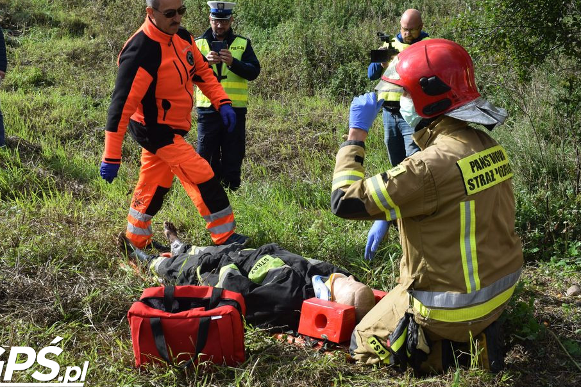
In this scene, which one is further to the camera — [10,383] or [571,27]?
[571,27]

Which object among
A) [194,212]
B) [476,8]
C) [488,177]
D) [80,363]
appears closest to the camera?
[488,177]

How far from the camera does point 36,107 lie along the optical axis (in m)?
8.20

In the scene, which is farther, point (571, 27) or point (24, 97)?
point (24, 97)

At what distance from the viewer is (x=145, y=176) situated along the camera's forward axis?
183 inches

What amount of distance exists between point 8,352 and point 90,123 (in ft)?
17.0

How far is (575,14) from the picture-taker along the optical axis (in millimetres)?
4812

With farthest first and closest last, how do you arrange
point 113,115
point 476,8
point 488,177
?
point 476,8, point 113,115, point 488,177

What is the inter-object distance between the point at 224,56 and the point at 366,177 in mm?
1832

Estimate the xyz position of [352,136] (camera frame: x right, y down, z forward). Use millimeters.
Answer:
(322, -295, 3049)

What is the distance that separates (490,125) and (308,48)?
731 centimetres

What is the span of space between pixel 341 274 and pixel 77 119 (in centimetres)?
565

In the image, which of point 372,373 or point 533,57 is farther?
point 533,57

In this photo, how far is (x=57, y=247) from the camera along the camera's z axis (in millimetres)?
4443

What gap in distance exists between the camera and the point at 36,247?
4368 mm

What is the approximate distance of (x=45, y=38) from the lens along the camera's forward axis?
37.3 ft

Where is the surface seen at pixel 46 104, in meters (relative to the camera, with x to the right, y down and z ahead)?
(-3.50, -1.28, 8.39)

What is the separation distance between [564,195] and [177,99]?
3.22 metres

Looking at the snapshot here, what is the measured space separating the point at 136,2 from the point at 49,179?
8.04 metres

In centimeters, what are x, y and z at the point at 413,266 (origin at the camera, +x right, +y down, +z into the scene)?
(60, 36, 286)

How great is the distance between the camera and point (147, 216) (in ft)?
15.3

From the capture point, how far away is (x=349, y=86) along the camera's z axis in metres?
9.07

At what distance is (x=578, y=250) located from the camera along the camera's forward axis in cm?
434
